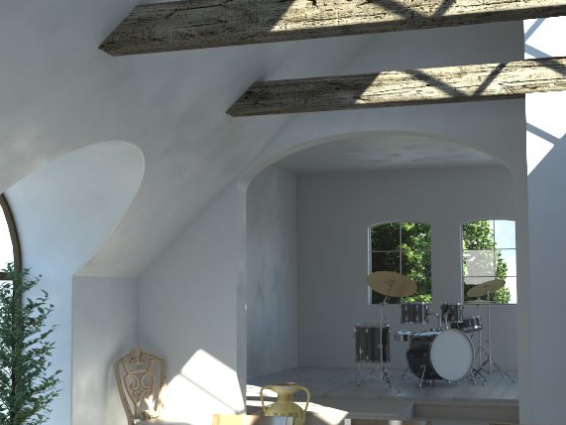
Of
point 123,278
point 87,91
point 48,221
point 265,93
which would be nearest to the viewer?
point 87,91

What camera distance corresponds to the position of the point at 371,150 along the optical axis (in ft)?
36.9

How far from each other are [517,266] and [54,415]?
4.14 m

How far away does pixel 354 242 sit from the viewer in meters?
13.3

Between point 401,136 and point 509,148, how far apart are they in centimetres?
271

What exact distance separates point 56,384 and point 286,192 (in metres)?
6.73

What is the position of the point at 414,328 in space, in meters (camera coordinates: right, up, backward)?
(1.95, -1.70, -12.86)

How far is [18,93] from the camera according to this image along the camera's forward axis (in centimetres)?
504

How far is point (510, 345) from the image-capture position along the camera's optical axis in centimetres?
1241

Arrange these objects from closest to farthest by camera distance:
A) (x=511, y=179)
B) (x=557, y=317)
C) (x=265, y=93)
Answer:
(x=557, y=317)
(x=265, y=93)
(x=511, y=179)

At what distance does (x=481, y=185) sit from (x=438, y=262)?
1289 millimetres

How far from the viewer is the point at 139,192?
23.4ft

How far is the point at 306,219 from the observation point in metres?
13.5

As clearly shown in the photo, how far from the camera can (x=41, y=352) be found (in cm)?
680

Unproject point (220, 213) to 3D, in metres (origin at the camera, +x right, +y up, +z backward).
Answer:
(-0.59, -0.02, -8.39)

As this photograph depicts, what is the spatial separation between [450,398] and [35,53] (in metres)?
6.16

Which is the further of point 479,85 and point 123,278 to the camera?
point 123,278

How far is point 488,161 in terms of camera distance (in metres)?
12.2

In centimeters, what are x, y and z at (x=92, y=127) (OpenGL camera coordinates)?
(-125, 56, -587)

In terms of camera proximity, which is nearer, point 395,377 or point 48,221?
point 48,221

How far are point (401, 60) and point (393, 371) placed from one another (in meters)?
5.69

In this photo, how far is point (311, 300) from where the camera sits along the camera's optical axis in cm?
1339

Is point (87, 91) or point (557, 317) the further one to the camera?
point (557, 317)
